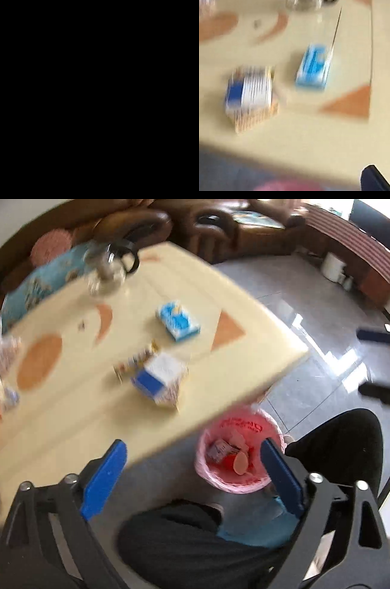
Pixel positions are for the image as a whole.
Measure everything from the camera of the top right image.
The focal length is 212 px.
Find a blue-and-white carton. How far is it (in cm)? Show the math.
Location: (251, 92)
Endpoints: (224, 102), (274, 94)
Span in pixels = sqrt((274 - 224)^2 + (102 - 94)^2) = 51 px
True span ≈ 9.5 cm
Depth = focal length * true span / span in pixels = 212 * 9.5 / 51 = 39.5 cm
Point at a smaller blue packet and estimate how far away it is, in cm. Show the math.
Location: (313, 66)
Endpoints: (300, 64), (329, 70)
Span in pixels = sqrt((329 - 300)^2 + (70 - 64)^2) = 30 px
True span ≈ 6.2 cm
Depth = focal length * true span / span in pixels = 212 * 6.2 / 30 = 43.8 cm
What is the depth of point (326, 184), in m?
0.321
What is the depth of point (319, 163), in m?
0.330
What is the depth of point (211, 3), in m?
0.768
